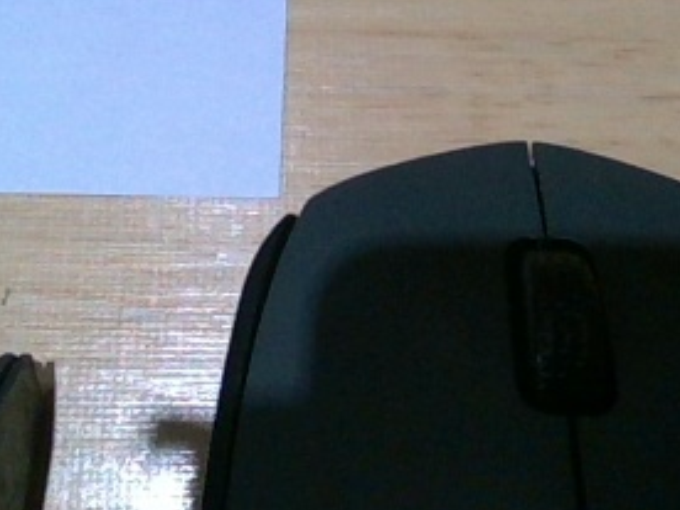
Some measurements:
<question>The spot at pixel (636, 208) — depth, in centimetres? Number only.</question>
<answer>9.8</answer>
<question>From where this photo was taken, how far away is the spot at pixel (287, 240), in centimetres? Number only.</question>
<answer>9.9</answer>
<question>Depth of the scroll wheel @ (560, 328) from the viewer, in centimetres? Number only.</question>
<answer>8.9</answer>
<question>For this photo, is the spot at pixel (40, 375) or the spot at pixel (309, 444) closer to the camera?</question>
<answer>spot at pixel (309, 444)</answer>
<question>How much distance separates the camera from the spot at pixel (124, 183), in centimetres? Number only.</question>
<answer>11.6</answer>
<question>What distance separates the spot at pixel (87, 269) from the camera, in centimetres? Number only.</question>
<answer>11.3</answer>
